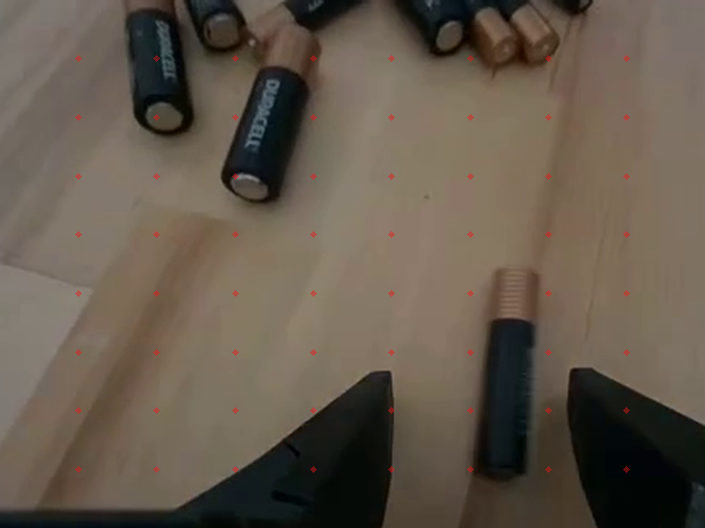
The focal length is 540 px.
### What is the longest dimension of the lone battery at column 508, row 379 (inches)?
Roughly 1.8 in.

